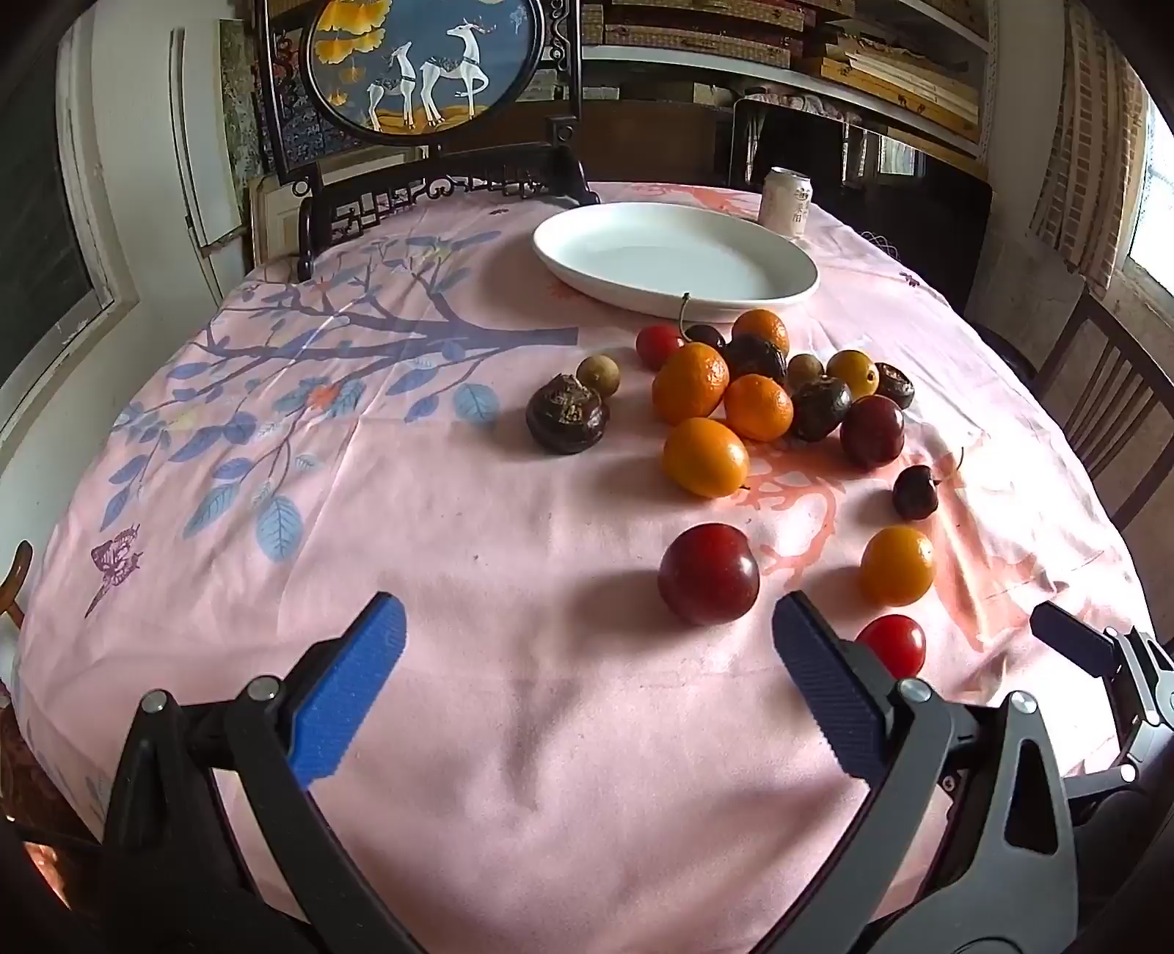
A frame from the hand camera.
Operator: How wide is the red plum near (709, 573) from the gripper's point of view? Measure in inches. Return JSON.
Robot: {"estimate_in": 1.4}
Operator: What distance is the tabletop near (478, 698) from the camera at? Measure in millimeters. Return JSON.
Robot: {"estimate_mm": 144}
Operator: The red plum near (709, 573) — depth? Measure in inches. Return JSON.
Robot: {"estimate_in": 5.8}
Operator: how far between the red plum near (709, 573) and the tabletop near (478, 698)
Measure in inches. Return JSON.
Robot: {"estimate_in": 3.7}
